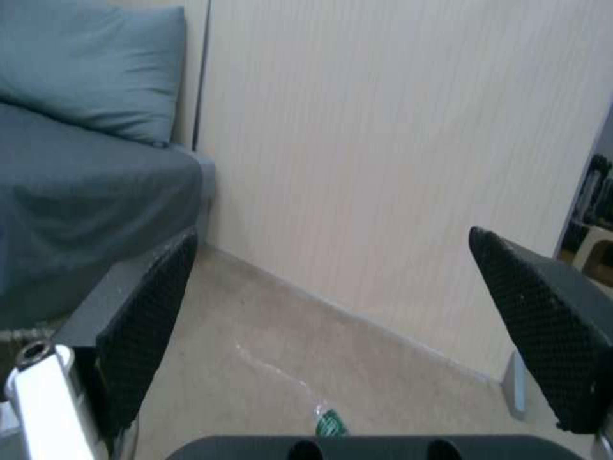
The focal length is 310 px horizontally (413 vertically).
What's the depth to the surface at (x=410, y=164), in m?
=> 1.022 metres
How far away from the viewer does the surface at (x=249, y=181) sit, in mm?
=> 1250 millimetres
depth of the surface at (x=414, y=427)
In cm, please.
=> 79.4 centimetres
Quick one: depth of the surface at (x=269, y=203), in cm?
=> 123.7 centimetres
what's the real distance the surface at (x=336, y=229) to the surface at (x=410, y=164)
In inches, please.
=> 12.3 inches
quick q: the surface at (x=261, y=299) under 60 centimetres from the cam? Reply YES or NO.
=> NO
